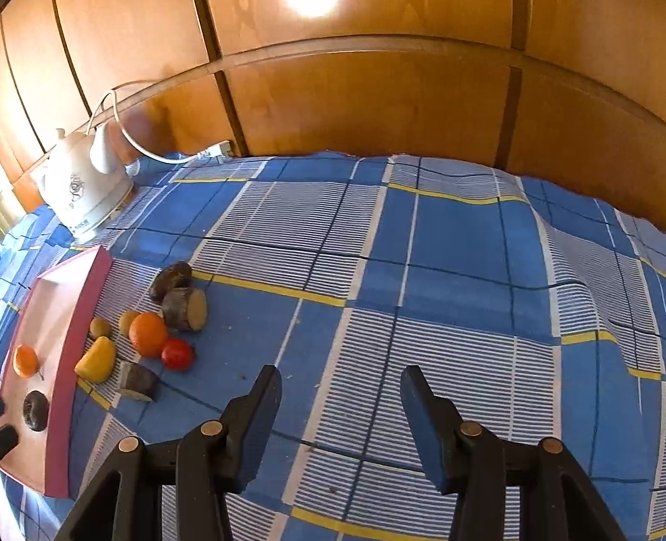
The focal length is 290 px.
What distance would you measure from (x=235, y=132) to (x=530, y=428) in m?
0.519

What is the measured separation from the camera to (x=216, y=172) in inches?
15.90

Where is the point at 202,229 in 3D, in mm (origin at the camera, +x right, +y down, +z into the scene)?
(-153, -50, 318)

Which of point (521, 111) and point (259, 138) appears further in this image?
point (259, 138)

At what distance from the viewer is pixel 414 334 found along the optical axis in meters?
0.205

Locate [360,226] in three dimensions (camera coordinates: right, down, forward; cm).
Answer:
(2.7, -4.3, 28.4)

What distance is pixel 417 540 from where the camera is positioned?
4.38 inches

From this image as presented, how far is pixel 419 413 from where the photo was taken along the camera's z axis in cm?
8.5

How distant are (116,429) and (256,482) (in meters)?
0.139

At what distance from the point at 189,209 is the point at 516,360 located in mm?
394

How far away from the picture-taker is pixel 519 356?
0.179m

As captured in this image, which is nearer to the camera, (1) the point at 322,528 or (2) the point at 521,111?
(1) the point at 322,528

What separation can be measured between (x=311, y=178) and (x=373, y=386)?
0.258 metres

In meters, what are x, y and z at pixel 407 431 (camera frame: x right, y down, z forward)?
(0.047, 0.102, 0.162)

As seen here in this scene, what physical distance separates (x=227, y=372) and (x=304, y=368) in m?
0.062

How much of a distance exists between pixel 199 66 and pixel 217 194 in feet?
0.718

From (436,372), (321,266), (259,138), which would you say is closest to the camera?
(436,372)

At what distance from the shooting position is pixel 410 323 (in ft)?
0.693

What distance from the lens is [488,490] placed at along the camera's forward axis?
0.146ft

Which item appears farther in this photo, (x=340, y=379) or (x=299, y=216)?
(x=299, y=216)

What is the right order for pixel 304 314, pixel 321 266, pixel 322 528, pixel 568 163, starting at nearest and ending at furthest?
1. pixel 322 528
2. pixel 304 314
3. pixel 321 266
4. pixel 568 163

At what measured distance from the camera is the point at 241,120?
398 mm

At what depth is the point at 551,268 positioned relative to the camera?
205 mm
